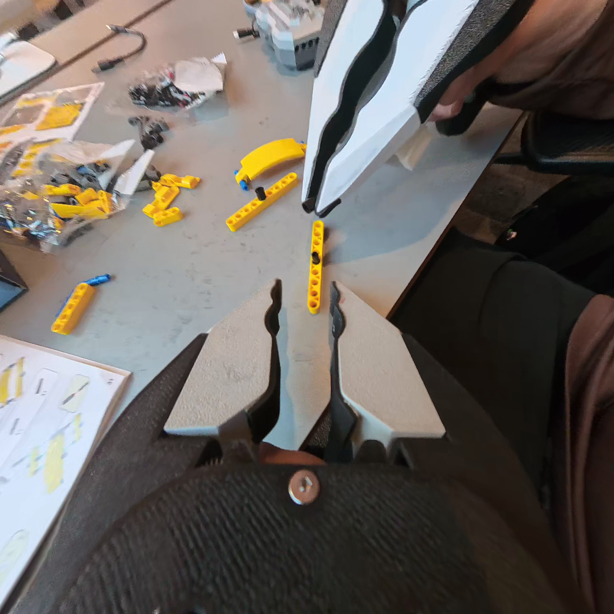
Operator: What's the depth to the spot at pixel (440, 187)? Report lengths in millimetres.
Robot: 199 millimetres
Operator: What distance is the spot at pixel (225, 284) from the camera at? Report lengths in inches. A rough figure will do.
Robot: 7 inches
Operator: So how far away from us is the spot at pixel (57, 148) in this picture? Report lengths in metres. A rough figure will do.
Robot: 0.23 metres
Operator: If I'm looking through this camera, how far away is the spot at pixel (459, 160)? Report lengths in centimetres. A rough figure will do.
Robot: 21 centimetres
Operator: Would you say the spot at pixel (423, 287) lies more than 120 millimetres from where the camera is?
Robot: yes
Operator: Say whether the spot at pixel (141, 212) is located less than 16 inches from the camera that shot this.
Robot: yes
